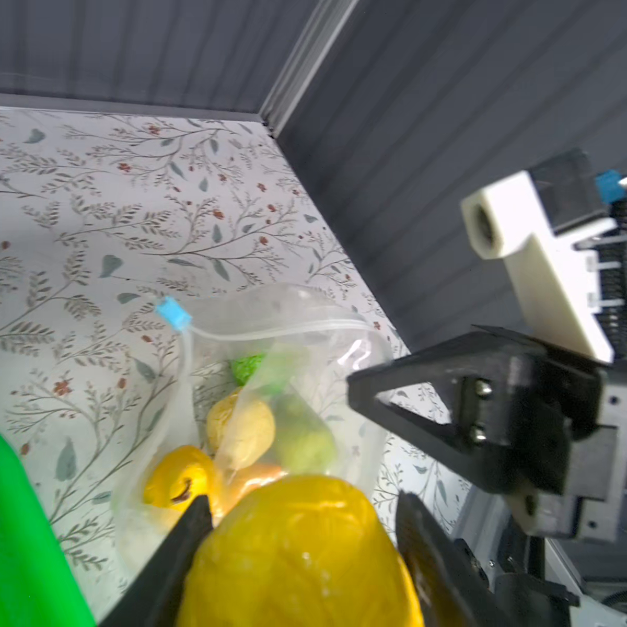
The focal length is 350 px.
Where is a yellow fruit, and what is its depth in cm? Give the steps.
Pixel: (300, 554)
Edges: (198, 550), (397, 550)
Size in pixels = 397 - 198 = 199 px
Physical size ≈ 4.3 cm
Depth = focal length * physical size / size in pixels = 350 * 4.3 / 199 = 7.6 cm
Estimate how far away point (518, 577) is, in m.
0.360
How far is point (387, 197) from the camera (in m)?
0.634
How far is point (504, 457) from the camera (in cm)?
16.3
